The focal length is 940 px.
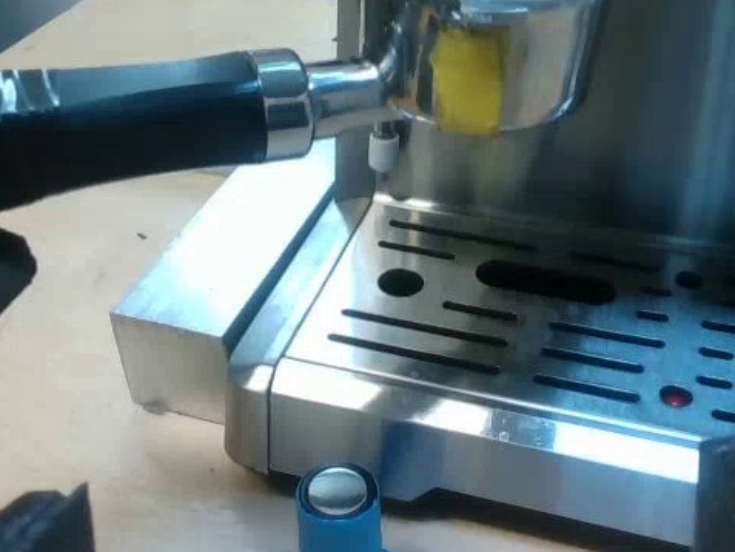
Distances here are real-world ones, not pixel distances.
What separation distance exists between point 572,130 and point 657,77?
0.126 ft

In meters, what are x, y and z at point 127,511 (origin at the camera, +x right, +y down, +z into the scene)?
(-0.093, 0.091, 0.365)

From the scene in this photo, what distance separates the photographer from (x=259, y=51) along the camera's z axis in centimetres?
22.2

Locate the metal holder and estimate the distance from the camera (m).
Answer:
[490, 25], 0.208 m

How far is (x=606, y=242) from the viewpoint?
400mm

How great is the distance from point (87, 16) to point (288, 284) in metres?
0.468

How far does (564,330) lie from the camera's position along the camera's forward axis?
358mm

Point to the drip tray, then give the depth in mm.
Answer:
[521, 335], 354 mm

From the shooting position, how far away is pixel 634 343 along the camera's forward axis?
13.83 inches

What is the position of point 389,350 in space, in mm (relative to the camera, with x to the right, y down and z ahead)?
(8, 28, 352)

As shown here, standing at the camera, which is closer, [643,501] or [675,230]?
[643,501]

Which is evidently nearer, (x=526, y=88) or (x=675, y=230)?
(x=526, y=88)

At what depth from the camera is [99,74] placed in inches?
8.26

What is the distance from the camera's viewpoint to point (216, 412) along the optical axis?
395 millimetres

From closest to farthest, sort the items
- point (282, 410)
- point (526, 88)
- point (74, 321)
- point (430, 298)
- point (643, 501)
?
point (526, 88) < point (643, 501) < point (282, 410) < point (430, 298) < point (74, 321)

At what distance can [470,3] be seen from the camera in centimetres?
20.6

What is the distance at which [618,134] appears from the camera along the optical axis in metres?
0.381

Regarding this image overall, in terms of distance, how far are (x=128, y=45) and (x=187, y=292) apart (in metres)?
0.386

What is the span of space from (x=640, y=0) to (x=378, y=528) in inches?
8.36
